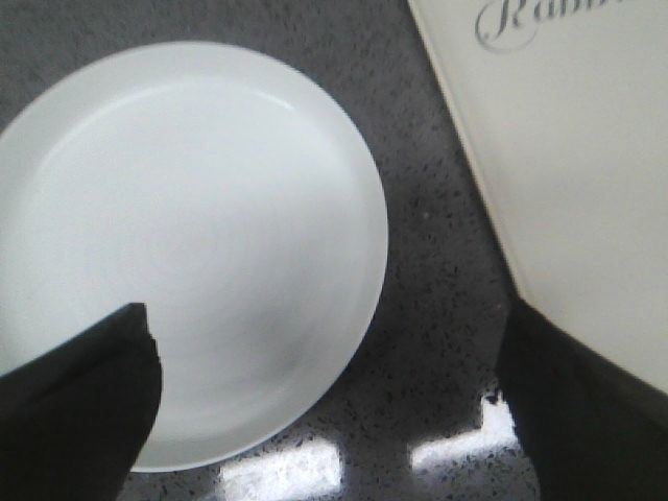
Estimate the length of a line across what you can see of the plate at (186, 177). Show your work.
Physical size ≈ 17.6 cm
Edges: (193, 42), (193, 466)
Apparent size = 466 - 42 = 424 px
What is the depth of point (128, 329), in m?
0.091
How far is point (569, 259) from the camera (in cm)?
21.4
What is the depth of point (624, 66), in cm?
23.2
